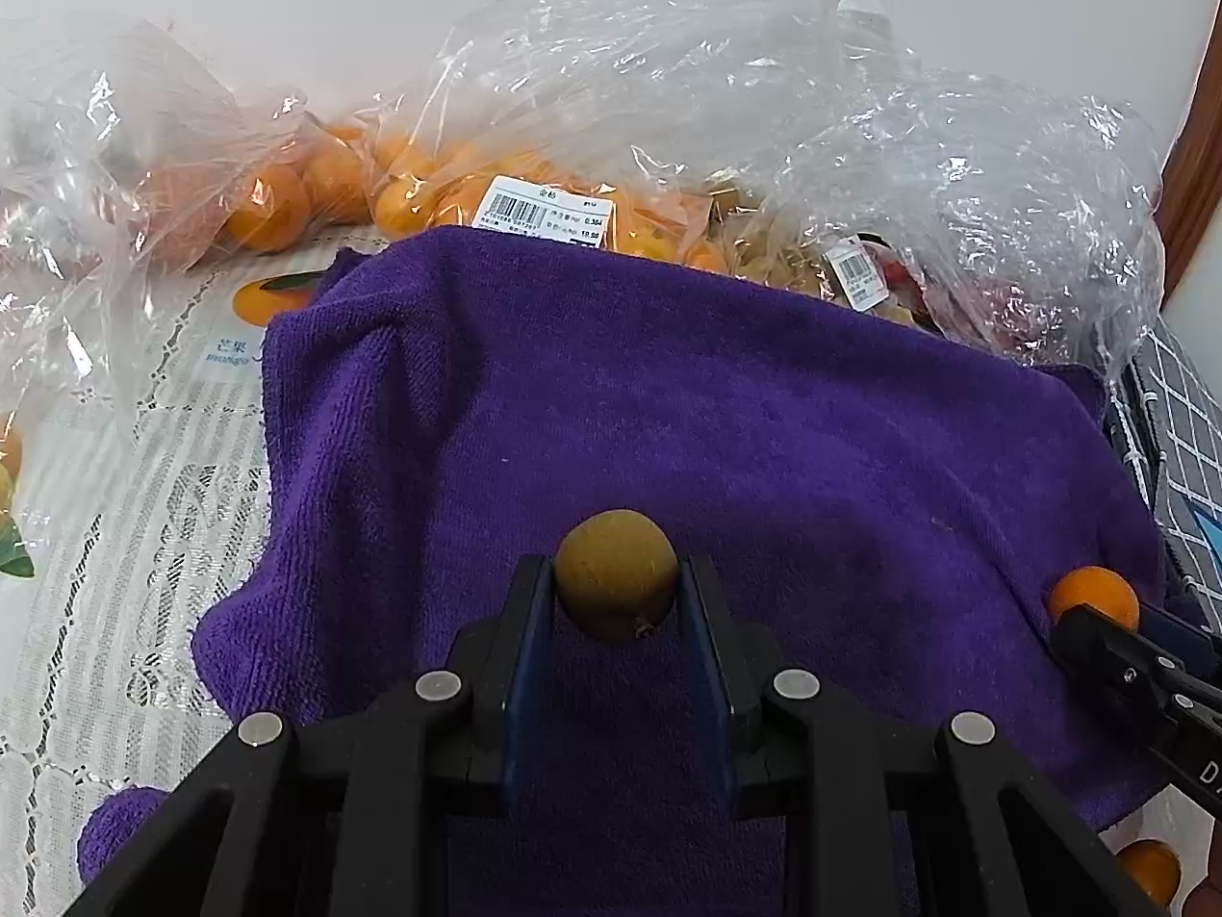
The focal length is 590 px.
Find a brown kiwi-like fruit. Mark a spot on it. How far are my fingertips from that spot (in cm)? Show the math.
Where the fingertips would meet: at (613, 576), depth ≈ 13.1 cm
Brown kiwi-like fruit: at (615, 564), depth ≈ 11.4 cm
Ahead = object depth − fingertip depth = 11.4 − 13.1 = -1.7 cm
Right of the fingertips ≈ 0.0 cm
Down from the fingertips ≈ -0.7 cm
Distance = √(ahead² + right² + down²) = √((-1.7)² + 0.0² + (-0.7)²) = 1.8 cm
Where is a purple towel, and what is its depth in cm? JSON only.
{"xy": [893, 495], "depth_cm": 20.6}
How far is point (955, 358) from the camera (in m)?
0.243
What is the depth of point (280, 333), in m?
0.136
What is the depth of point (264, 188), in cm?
20.6
